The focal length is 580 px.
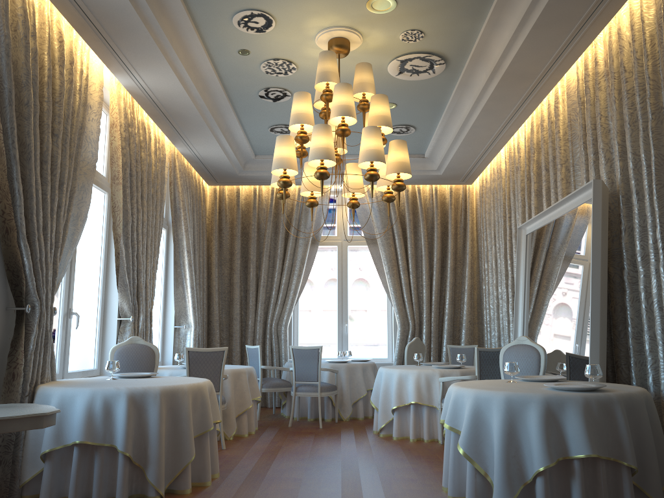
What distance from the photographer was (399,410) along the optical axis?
702 centimetres

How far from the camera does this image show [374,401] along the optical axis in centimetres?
747

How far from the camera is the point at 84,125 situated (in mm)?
5753

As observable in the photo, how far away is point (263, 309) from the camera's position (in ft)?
34.1

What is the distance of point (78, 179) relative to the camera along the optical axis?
19.0 feet

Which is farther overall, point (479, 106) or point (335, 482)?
point (479, 106)

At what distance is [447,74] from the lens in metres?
6.87

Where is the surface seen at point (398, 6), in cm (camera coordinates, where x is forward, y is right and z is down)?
(546, 63, -230)

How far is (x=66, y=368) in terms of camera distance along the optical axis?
6001 mm

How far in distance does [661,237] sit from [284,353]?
6.86 m

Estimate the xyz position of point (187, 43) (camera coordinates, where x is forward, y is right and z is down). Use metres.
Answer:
(6.03, -1.51, -2.16)

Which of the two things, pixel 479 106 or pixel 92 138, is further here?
pixel 479 106

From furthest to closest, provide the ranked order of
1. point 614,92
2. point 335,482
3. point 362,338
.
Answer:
point 362,338 > point 614,92 > point 335,482

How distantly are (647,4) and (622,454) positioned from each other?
3.69m

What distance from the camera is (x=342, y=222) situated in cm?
1115

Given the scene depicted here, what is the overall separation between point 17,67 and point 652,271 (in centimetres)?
542

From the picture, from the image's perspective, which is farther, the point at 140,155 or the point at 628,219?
the point at 140,155

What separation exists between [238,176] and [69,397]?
20.9 ft

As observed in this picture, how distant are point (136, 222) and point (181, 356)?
201 cm

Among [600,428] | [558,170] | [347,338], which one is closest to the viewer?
[600,428]

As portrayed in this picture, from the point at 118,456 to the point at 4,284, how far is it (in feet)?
5.48

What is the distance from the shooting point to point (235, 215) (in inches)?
423

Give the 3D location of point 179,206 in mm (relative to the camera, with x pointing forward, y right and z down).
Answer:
(9033, -2389, -667)
